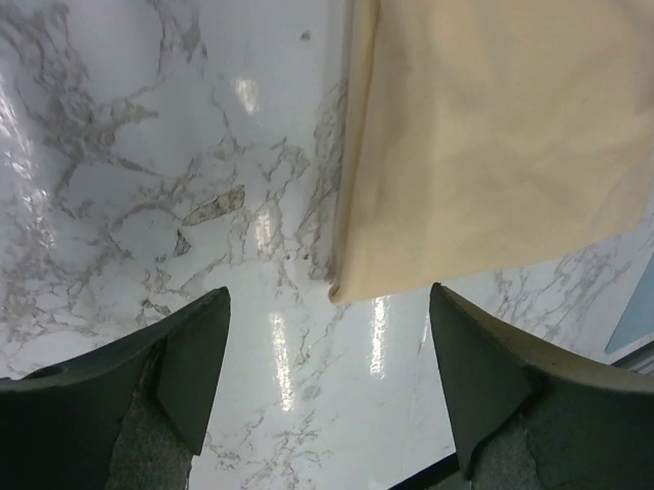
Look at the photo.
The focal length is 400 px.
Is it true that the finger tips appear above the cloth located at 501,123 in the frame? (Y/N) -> N
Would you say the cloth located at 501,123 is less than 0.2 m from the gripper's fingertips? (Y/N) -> Y
